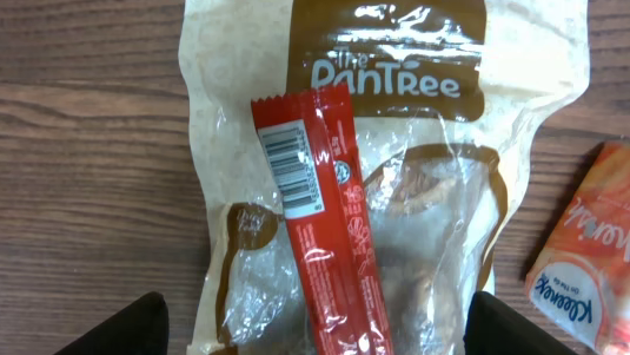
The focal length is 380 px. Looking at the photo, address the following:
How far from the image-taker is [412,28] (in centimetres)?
13.6

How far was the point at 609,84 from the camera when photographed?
0.521 ft

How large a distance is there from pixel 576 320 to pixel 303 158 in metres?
0.12

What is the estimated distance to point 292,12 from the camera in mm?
138

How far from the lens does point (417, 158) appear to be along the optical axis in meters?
0.14

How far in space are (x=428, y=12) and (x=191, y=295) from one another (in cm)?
15.9

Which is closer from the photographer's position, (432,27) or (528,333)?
(528,333)

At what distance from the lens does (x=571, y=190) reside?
0.17m

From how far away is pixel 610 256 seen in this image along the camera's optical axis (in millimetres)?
138

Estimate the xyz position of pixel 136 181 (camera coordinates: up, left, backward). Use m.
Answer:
(-0.002, 0.080, -0.169)

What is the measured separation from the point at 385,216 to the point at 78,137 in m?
0.14

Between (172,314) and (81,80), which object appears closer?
(81,80)

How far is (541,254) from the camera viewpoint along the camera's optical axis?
0.17 m

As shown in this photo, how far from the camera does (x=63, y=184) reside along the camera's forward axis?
0.17m

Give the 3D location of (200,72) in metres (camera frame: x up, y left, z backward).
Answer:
(0.040, 0.044, -0.145)

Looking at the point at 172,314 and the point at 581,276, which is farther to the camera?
the point at 172,314

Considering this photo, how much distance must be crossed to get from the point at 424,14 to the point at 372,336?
0.392 feet

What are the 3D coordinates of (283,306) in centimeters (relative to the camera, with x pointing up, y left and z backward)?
(-5.4, 1.3, -16.0)

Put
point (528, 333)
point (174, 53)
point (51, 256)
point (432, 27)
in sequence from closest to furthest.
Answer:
point (528, 333) → point (432, 27) → point (174, 53) → point (51, 256)

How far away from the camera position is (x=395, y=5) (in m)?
0.14

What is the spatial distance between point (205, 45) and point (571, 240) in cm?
16.5

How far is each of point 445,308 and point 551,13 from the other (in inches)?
4.69

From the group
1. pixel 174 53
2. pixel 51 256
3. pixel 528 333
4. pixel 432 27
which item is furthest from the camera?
pixel 51 256
